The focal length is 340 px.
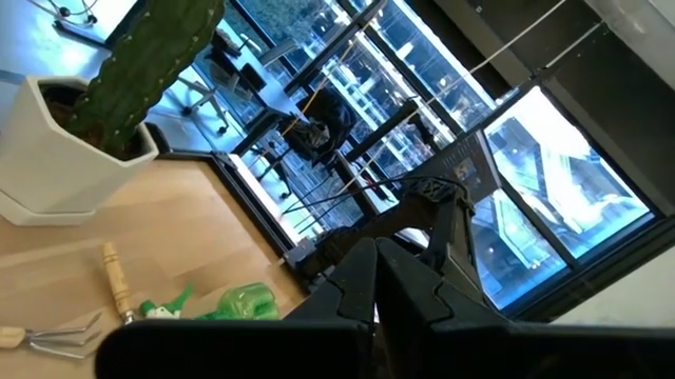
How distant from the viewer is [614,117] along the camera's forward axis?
111.10 inches

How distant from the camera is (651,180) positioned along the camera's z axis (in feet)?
9.123

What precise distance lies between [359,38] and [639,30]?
226.7 centimetres

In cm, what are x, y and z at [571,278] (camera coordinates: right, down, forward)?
(203.6, 75.7, 298.6)

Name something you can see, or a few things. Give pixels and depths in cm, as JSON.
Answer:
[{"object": "cactus", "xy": [148, 63], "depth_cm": 36.4}]

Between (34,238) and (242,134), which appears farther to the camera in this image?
(242,134)

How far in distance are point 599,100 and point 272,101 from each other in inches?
106.23

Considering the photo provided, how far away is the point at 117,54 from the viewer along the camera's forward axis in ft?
1.186

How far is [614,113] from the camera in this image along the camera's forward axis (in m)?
2.820

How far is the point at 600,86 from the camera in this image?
9.297 feet

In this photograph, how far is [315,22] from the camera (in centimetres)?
342.6

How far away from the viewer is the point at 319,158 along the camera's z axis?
330.2 centimetres

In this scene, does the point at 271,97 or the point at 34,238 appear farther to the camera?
the point at 271,97

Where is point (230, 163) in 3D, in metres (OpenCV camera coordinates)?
(-0.296, -0.079, 0.918)

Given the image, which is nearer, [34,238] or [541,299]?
[34,238]

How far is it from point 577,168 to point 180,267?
11.287ft

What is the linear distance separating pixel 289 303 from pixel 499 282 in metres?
3.123

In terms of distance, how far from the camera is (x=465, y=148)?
132.5 centimetres
